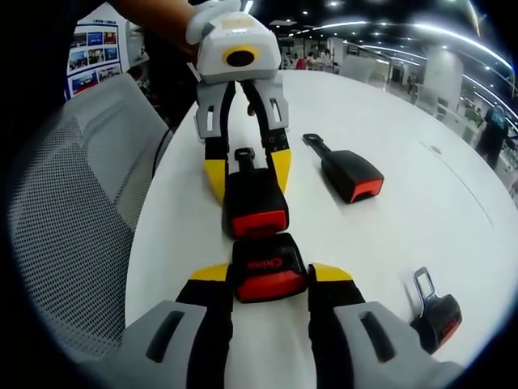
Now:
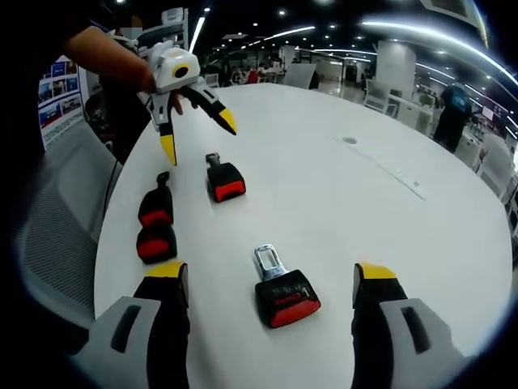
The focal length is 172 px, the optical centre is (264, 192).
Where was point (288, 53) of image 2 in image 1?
[337, 45]
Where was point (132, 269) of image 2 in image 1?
hidden
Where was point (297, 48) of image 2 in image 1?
[345, 41]
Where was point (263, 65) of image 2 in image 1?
[312, 54]
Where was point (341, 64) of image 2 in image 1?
[388, 63]
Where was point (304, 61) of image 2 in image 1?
[352, 55]
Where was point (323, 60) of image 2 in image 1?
[370, 57]
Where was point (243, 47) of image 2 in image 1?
[290, 34]
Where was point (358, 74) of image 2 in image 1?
[405, 76]
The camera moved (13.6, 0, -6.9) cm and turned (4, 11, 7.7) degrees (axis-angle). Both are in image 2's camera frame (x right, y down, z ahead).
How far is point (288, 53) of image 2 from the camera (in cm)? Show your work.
In image 1: (337, 45)
Lens distortion: too large to triangulate
Depth ≈ 468.1 cm
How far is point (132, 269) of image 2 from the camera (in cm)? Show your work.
In image 1: hidden, so can't triangulate
Depth ≈ 16.1 cm
